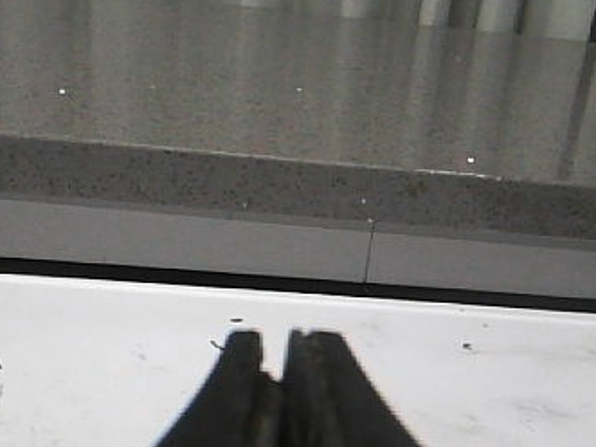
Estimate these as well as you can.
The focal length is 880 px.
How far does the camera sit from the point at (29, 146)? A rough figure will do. 22 in
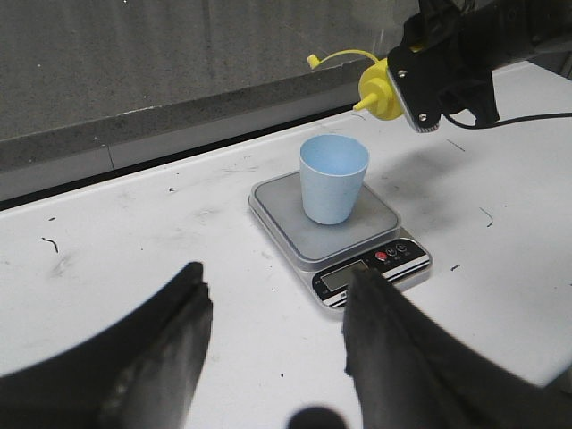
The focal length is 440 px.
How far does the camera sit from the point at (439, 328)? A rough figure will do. 3 in
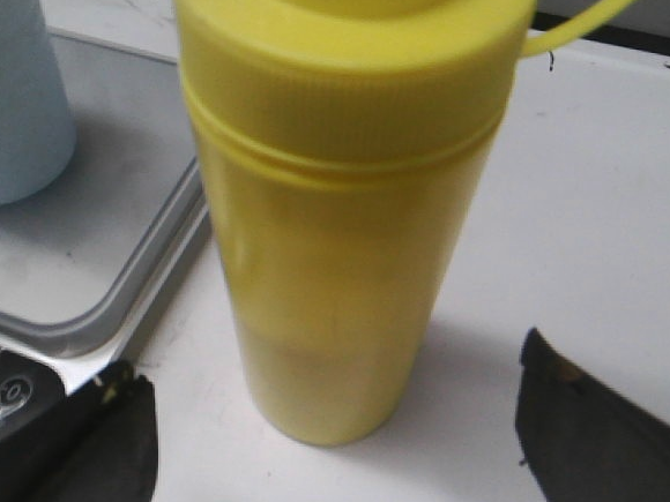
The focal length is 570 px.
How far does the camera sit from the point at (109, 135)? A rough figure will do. 10 in
